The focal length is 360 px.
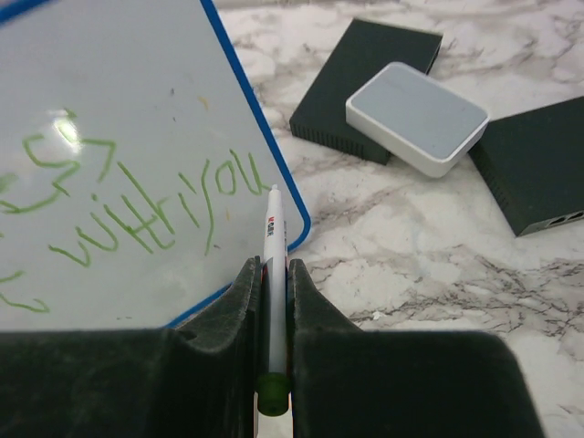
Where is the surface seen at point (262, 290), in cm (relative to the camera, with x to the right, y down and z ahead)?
(-1.1, 2.2, 11.7)

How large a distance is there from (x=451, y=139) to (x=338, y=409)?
0.289 metres

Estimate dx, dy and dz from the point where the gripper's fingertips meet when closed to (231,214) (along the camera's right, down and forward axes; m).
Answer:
(-0.038, -0.024, 0.101)

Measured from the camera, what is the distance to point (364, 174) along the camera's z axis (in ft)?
1.095

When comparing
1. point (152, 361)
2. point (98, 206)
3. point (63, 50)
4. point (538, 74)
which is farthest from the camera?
point (538, 74)

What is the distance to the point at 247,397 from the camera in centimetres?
8.2

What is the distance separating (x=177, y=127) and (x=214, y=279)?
0.119 metres

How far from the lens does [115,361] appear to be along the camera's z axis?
0.033 m

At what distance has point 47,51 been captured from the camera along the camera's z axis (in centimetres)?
16.2

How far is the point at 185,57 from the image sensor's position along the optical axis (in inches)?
7.42

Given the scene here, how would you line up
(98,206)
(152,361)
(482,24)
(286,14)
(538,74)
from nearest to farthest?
1. (152,361)
2. (98,206)
3. (538,74)
4. (482,24)
5. (286,14)

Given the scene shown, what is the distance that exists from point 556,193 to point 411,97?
137 mm

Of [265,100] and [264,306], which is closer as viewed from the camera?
[264,306]

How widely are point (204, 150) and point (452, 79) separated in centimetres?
28.6

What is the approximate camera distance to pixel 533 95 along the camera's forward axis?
347 millimetres

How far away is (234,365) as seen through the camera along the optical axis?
2.58 inches

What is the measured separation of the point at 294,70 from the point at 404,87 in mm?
148

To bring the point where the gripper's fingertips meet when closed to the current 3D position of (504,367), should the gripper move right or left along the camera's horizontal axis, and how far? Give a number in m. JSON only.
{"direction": "right", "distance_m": 0.025}

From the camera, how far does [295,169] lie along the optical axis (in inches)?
13.69

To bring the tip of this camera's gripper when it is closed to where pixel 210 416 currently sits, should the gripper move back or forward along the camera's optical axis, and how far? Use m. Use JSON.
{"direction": "back", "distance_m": 0.091}

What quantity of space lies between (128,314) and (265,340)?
190 millimetres

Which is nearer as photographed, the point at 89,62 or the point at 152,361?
the point at 152,361

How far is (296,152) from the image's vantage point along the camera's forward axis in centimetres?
35.6

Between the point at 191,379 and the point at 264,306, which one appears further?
the point at 264,306

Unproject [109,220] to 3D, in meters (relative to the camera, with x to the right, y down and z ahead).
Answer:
(-0.111, -0.001, 0.214)

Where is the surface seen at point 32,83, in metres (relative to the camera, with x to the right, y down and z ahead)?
(-0.123, -0.065, 0.165)

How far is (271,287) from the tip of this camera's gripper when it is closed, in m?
0.026
